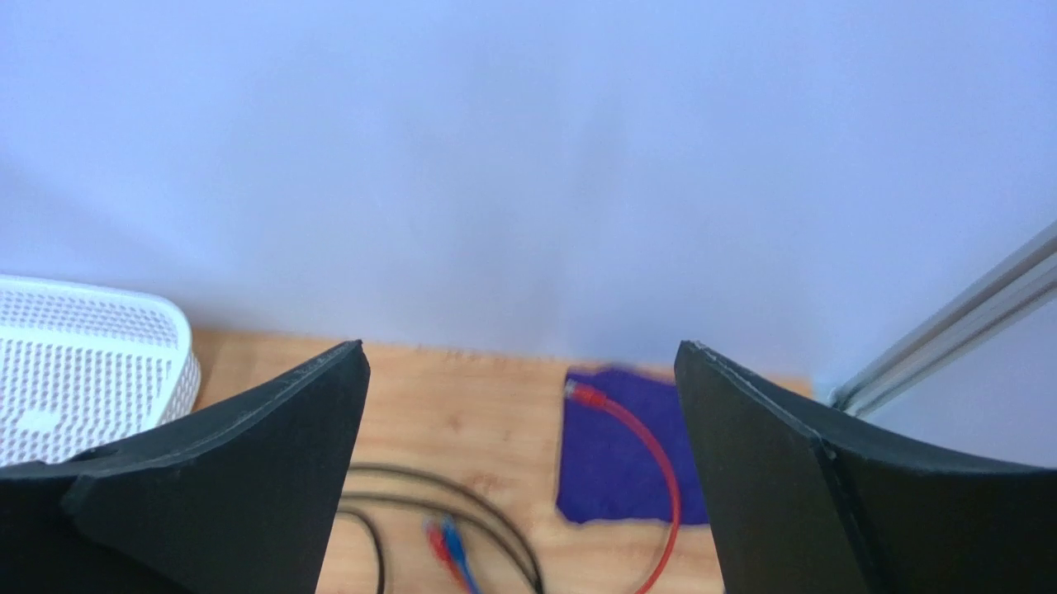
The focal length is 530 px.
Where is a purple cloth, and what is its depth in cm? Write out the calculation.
Pixel: (621, 457)
Opposite edges: (632, 520), (633, 371)
Span in the image = √((633 - 632)² + (520 - 371)²) = 149 px
Physical span ≈ 15.7 cm
Depth = focal length · physical span / span in the image = 530 · 15.7 / 149 = 55.8 cm
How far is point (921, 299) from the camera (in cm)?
46.8
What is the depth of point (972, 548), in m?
0.05
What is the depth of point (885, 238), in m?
0.41
